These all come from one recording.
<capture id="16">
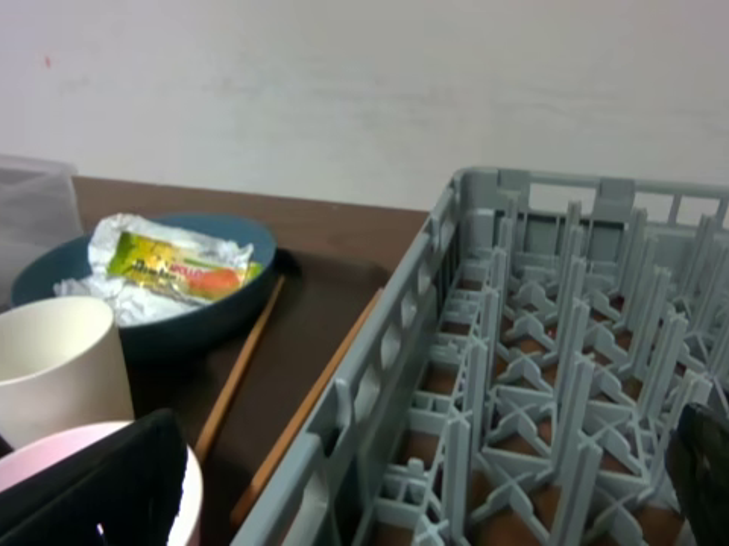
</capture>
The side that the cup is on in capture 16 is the left.
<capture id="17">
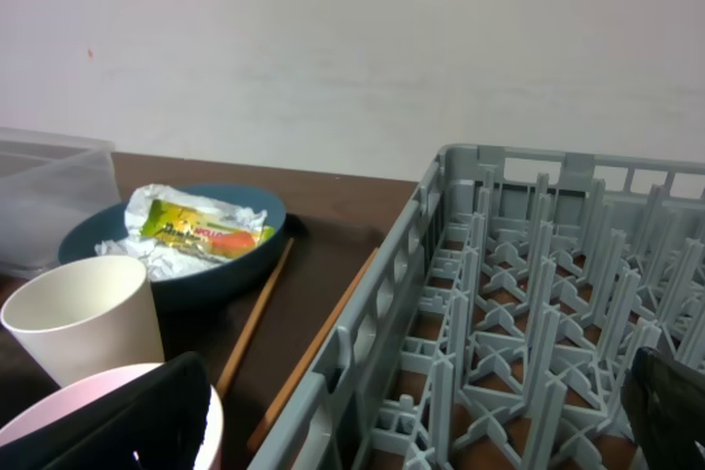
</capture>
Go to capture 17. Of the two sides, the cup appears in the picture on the left.
